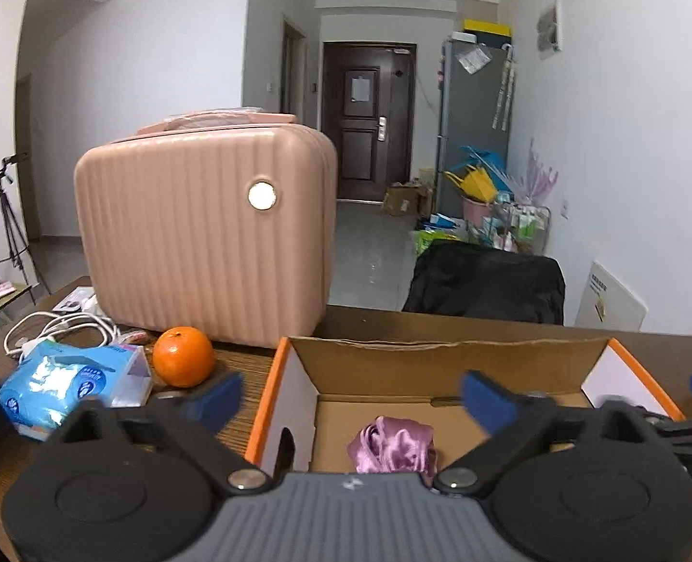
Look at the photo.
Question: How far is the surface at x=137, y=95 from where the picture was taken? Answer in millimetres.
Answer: 2308 mm

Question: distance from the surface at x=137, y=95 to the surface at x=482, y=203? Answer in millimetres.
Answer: 2824 mm

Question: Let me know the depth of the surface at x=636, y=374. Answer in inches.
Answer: 9.7 in

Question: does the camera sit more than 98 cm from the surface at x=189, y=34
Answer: yes

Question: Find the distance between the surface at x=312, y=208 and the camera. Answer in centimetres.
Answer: 32.4 cm

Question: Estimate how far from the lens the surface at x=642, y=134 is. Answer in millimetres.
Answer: 834 mm

